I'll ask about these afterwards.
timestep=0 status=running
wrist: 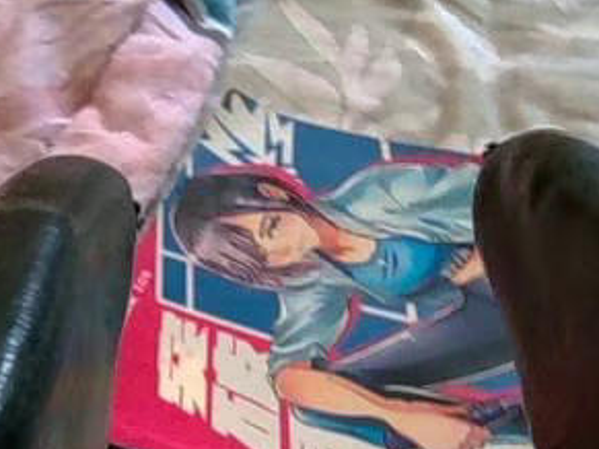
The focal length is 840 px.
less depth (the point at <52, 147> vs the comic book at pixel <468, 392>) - the comic book at pixel <468, 392>
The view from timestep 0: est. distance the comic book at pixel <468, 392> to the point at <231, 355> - 0.08 meters
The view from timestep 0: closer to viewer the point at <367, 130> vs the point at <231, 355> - the point at <231, 355>
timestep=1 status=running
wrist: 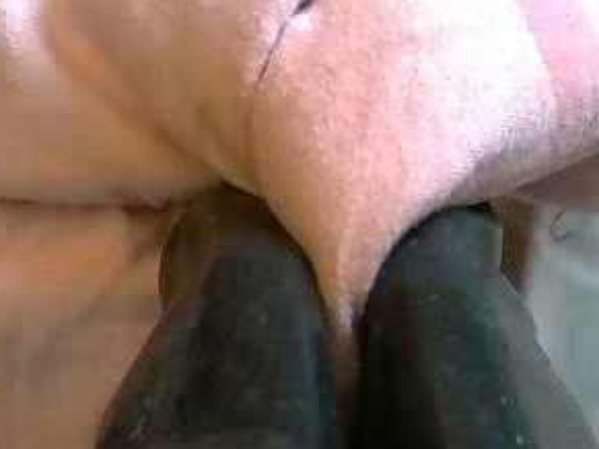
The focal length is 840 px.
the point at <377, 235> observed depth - 0.06 meters
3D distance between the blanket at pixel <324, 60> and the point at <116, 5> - 0.03 meters
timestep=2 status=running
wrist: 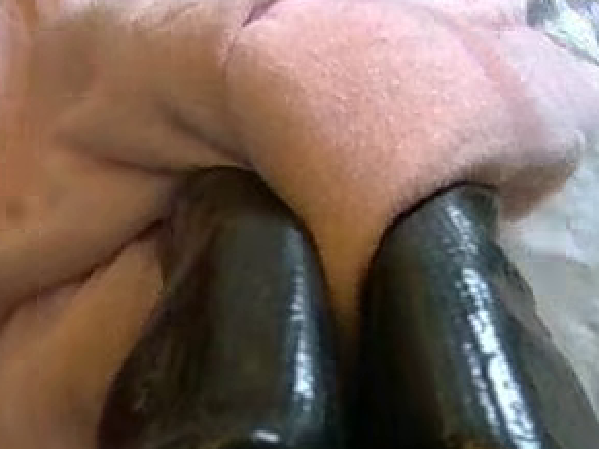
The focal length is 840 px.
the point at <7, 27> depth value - 0.59 meters
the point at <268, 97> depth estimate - 0.08 meters
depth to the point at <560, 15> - 0.69 meters
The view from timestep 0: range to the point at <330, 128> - 0.34 meters
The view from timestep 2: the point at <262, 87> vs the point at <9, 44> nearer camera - the point at <262, 87>
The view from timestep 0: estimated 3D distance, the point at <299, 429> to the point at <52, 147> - 0.15 meters
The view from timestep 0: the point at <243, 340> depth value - 0.27 meters
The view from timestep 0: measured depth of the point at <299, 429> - 0.24 meters
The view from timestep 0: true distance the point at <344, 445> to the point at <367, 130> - 0.15 meters
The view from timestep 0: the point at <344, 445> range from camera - 0.24 meters
